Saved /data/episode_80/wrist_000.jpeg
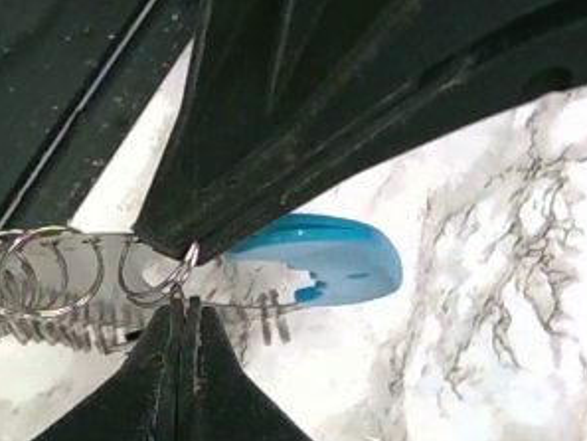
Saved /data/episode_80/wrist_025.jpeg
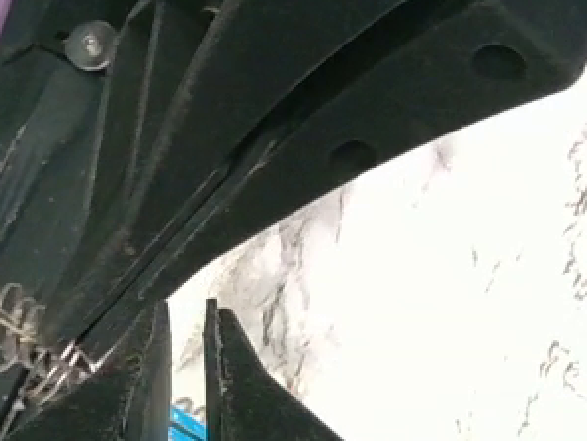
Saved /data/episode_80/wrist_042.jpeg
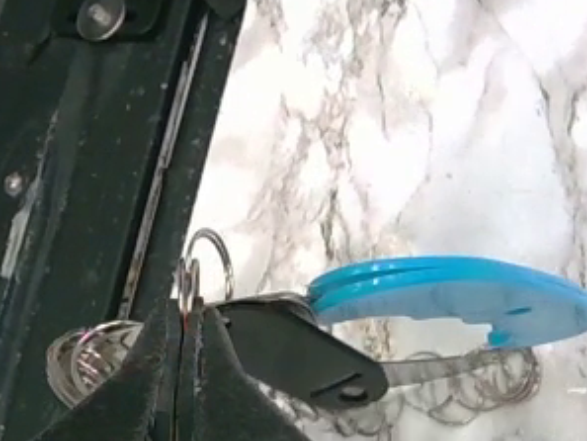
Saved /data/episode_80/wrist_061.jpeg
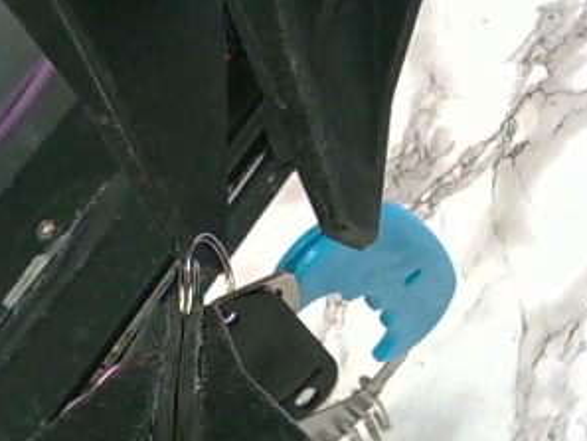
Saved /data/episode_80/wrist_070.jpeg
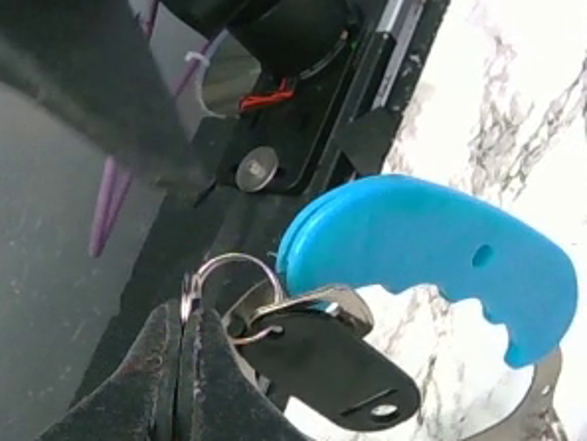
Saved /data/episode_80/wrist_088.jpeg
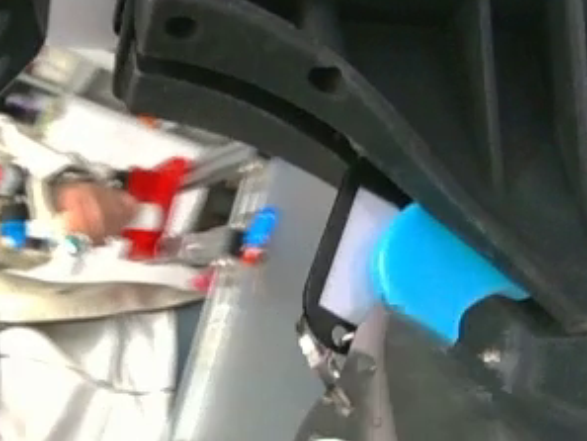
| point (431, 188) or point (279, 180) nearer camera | Point (431, 188) |
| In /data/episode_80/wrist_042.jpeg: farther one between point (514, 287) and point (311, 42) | Point (311, 42) |
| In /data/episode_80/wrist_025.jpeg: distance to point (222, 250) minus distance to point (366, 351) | -21.3cm |
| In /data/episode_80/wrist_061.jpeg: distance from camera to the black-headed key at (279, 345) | 16.5cm |
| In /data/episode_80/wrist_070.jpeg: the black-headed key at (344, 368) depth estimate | 16.1cm |
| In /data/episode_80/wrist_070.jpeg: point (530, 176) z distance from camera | 36.0cm |
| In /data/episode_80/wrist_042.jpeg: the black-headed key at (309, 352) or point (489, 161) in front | The black-headed key at (309, 352) |
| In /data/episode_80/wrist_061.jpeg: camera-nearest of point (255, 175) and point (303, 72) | Point (303, 72) |
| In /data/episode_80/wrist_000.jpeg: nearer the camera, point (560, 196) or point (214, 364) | Point (214, 364) |
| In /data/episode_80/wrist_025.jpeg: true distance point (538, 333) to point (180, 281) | 25.3cm |
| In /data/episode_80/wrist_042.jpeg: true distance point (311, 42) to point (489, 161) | 10.1cm |
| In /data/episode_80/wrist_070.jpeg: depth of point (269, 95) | 47.8cm |
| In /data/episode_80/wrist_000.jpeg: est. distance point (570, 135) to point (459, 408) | 15.1cm |
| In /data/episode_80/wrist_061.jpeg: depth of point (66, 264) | 42.3cm |
